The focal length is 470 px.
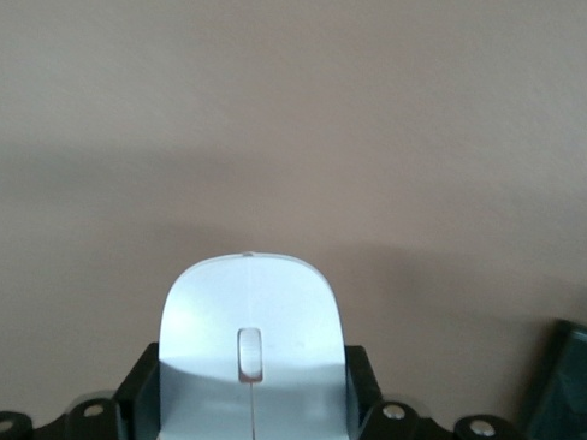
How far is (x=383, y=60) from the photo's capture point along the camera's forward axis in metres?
0.220

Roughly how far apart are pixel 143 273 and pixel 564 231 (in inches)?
8.39

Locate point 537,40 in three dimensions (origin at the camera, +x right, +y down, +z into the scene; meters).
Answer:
(0.111, -0.082, 0.210)

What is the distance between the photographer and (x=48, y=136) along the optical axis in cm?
24.9

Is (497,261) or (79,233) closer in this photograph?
(497,261)

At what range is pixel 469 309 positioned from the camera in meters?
0.231

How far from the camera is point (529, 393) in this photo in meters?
0.231

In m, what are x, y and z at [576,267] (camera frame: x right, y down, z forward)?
(0.134, 0.022, 0.222)

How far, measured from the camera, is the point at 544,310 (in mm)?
227

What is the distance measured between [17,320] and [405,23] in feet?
0.875

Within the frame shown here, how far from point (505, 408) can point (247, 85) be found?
8.13 inches

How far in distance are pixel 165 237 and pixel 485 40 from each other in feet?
0.608

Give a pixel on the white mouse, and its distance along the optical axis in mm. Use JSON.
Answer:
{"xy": [252, 364], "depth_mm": 133}

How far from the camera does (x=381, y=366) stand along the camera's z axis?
0.792ft

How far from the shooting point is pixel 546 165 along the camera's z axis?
217 mm

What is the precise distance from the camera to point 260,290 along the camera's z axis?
136mm

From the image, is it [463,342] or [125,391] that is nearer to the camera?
[125,391]

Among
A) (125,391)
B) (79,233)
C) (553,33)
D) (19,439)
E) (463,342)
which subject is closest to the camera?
(19,439)
